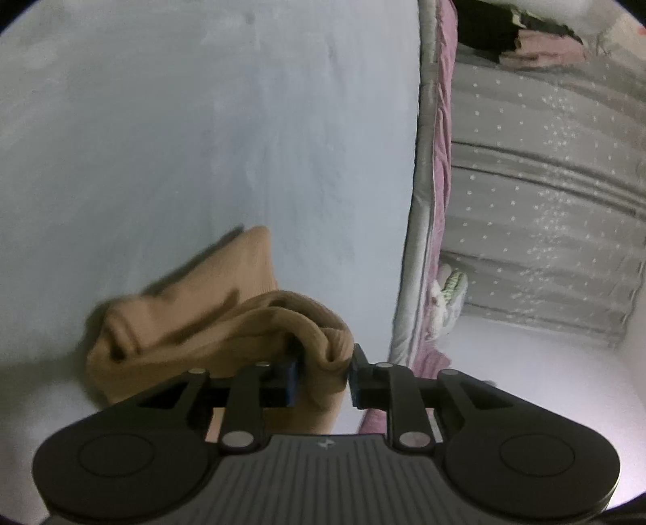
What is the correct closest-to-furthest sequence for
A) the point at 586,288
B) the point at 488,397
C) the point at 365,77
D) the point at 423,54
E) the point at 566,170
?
the point at 488,397
the point at 365,77
the point at 423,54
the point at 566,170
the point at 586,288

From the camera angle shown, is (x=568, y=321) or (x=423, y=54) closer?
(x=423, y=54)

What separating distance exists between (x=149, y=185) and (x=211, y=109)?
5.1 cm

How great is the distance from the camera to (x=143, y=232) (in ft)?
0.35

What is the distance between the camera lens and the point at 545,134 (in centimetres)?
160.0

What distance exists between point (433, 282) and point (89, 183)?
1.08 metres

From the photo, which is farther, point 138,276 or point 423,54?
point 423,54

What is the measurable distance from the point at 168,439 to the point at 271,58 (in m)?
0.20

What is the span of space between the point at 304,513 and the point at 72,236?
10.8cm

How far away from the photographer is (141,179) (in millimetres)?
100

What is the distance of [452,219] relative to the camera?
7.019ft

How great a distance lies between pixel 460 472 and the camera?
0.05 m

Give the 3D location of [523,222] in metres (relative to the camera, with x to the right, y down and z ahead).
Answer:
(1.496, -0.445, 1.933)

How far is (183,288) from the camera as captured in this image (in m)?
0.13

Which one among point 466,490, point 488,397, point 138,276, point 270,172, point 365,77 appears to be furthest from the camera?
point 365,77

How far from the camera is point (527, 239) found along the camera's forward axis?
1966 millimetres

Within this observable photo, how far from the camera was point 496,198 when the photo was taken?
1948mm

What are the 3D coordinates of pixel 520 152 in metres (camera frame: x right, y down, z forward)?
(1.410, -0.939, 1.734)

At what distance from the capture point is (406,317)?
1001mm

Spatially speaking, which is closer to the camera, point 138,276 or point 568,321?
point 138,276

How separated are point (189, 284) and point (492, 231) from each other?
2.37 meters

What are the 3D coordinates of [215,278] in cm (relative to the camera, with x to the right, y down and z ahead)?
(-5.5, -0.1, 14.2)

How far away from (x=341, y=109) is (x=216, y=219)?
194 millimetres
